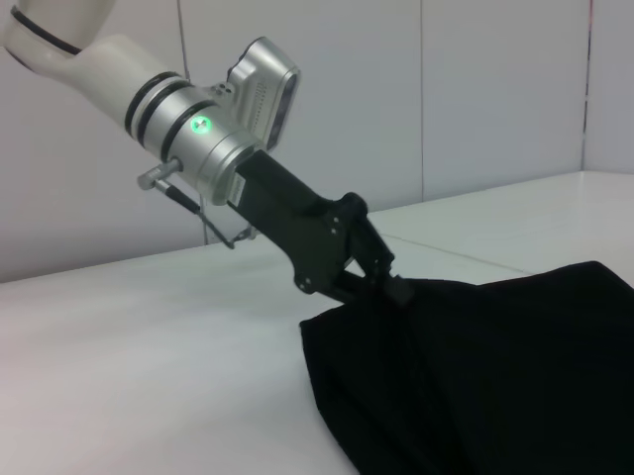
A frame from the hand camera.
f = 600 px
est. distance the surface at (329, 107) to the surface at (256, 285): 380 millimeters
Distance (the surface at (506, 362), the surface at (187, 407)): 214 millimeters
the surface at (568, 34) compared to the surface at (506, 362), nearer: the surface at (506, 362)
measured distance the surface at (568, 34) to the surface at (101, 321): 980 millimeters
